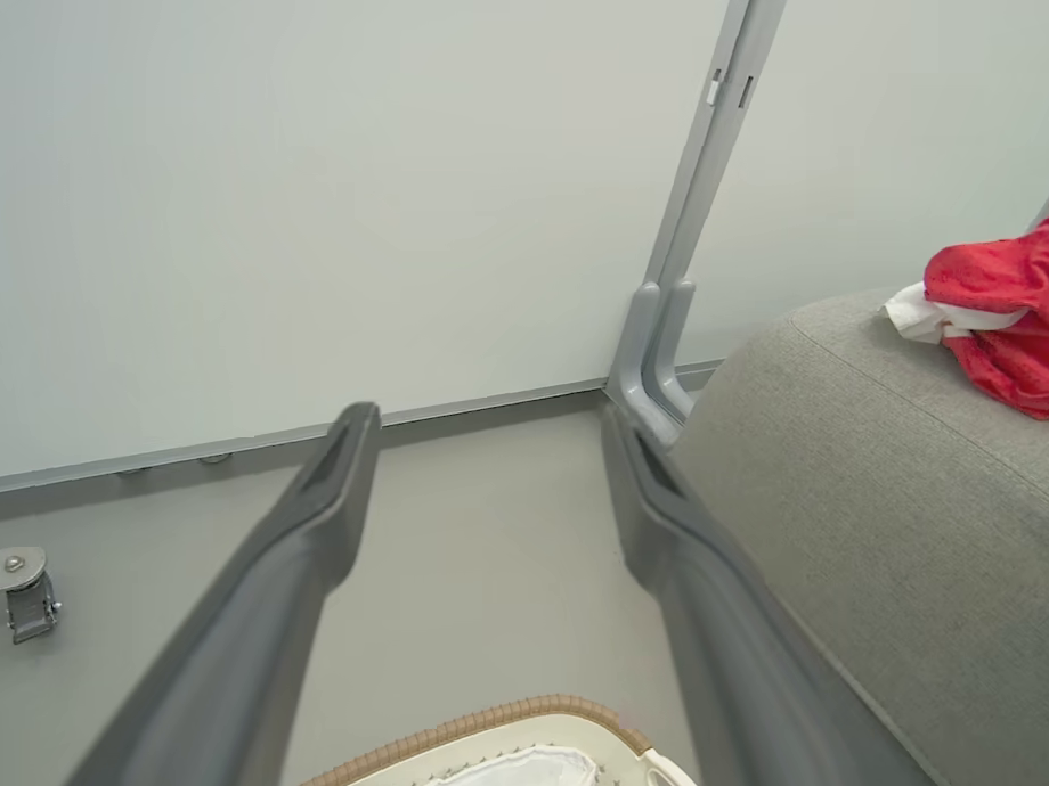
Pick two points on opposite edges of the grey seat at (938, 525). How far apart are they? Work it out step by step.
Physical span ≈ 33.6 cm
Opposite edges: (938, 348), (938, 780)
Span in the image = 780 - 348 = 432 px
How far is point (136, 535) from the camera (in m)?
0.615
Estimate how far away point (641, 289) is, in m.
0.771
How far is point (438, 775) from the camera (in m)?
0.377
